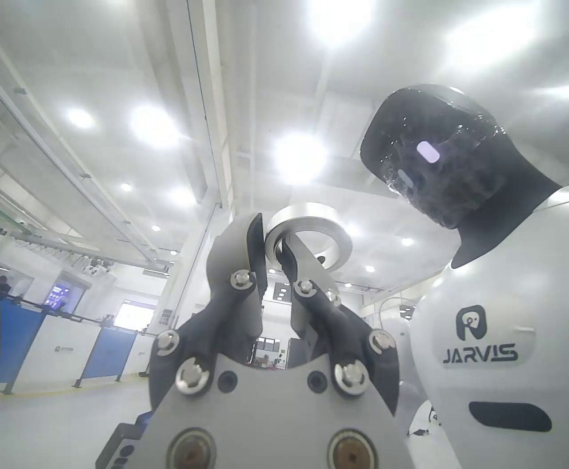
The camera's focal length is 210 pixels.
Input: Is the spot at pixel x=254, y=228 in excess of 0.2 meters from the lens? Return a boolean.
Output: False
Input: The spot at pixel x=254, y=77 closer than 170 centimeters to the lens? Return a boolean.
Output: False
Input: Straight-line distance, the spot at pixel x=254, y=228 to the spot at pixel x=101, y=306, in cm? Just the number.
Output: 767
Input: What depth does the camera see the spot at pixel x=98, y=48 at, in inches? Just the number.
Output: 120
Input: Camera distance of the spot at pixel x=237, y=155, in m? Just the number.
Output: 5.49
